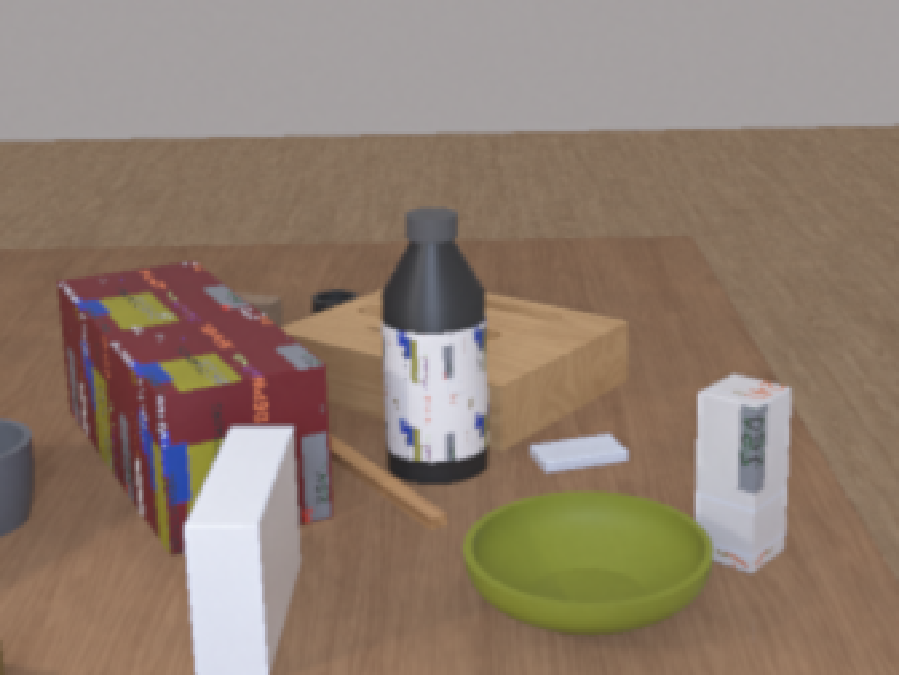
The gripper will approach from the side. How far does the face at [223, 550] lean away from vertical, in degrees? 0°
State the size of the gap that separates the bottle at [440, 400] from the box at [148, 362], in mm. 51 millimetres
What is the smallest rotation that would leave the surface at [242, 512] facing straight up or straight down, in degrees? 1°
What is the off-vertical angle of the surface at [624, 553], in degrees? 62°
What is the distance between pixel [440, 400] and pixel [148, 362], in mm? 162 millimetres
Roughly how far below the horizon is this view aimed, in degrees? 19°
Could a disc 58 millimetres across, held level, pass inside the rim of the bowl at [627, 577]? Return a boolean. true
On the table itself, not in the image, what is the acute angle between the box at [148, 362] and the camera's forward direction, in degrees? 26°
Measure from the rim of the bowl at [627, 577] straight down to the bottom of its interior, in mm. 28 millimetres
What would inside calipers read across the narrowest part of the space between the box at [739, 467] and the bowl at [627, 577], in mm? 14 millimetres
